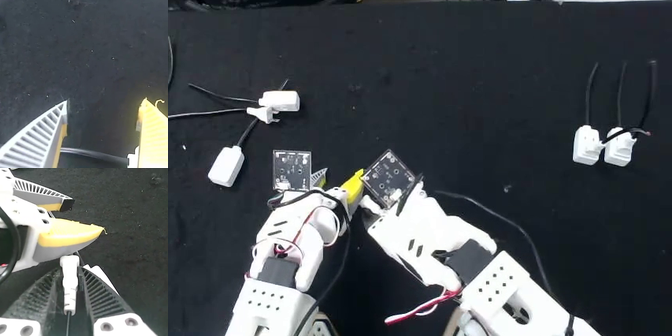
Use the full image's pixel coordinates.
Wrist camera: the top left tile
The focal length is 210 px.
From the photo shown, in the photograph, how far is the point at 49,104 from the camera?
0.185 metres

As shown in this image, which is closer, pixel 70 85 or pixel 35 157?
pixel 35 157

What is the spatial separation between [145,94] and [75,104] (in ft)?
0.223

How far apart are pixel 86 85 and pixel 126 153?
68 mm

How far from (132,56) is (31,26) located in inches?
4.40

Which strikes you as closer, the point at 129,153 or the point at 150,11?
the point at 129,153

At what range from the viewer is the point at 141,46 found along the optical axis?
0.233 metres

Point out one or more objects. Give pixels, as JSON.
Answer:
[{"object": "black cable", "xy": [88, 154]}]

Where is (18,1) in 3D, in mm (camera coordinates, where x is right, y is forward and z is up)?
(-74, 244, 94)

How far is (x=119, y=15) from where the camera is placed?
254 mm

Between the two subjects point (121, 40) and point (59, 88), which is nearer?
point (59, 88)

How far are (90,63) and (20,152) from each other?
13.7 centimetres

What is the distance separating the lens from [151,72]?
217 millimetres

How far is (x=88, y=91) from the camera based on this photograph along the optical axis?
197 mm

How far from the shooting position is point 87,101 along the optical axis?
0.192 m

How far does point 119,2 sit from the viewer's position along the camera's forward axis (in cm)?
26.6

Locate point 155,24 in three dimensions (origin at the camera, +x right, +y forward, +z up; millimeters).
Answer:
(86, 254, 71)

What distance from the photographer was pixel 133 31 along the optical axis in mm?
243
